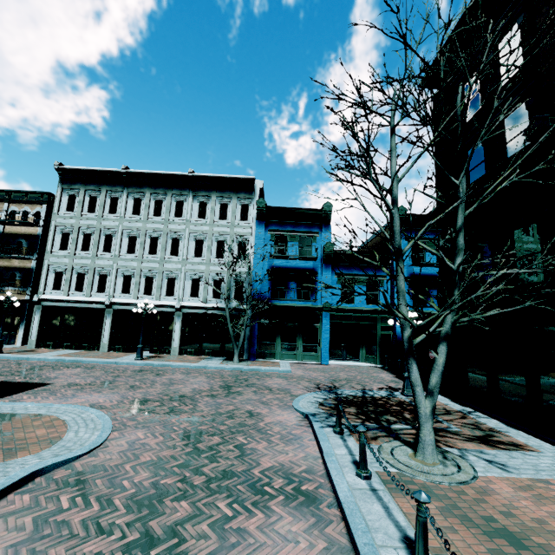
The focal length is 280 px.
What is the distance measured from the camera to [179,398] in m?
9.95

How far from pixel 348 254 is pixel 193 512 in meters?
17.9

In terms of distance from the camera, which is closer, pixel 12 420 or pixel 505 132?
pixel 12 420

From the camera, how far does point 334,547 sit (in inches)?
145

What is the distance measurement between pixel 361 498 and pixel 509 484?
3.09 metres

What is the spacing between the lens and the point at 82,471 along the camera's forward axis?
5156 mm

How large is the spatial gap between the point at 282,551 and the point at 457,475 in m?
3.87

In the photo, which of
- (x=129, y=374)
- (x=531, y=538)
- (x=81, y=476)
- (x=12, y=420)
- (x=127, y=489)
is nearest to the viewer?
(x=531, y=538)

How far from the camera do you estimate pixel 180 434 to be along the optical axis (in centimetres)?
693

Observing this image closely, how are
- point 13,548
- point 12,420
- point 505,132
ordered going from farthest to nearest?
point 505,132
point 12,420
point 13,548

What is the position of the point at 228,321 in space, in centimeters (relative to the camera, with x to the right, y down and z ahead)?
(-311, 278, 1764)

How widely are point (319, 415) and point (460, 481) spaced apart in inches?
154

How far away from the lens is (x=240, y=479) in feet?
16.8

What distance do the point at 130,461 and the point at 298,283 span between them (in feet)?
51.6

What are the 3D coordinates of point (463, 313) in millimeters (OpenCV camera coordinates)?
(4011, 776, 5984)

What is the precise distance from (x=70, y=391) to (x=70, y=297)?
12.4 m

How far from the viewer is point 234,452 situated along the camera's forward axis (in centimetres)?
618

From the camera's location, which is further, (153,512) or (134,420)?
(134,420)

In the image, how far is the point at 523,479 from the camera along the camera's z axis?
543 cm

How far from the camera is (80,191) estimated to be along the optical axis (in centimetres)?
2117

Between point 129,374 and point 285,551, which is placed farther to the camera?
point 129,374

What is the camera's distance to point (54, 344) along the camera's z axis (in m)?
19.6

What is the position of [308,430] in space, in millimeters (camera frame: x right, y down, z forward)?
(845, 4199, 7613)
